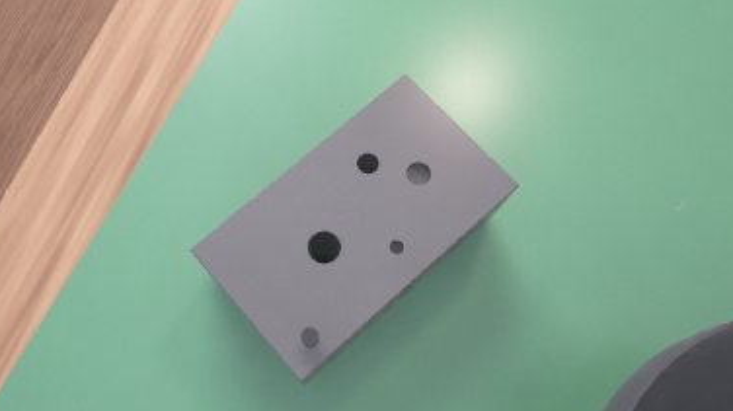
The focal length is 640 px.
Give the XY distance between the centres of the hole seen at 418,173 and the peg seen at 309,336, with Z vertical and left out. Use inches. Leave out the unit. 2.9
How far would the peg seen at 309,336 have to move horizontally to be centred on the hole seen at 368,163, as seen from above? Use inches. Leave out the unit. 2.7
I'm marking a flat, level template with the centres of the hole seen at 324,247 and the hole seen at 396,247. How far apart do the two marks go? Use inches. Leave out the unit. 1.0
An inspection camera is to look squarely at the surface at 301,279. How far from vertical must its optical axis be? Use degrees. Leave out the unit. 0
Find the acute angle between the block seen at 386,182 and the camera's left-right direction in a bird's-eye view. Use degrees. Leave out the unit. 42
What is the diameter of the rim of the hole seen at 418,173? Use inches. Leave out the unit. 0.4
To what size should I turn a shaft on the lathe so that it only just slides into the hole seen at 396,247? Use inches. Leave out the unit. 0.2
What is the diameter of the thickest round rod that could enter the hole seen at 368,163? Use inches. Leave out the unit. 0.3
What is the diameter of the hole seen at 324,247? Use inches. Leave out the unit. 0.5
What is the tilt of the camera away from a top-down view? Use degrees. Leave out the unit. 18
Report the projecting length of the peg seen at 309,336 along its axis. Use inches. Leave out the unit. 0.3
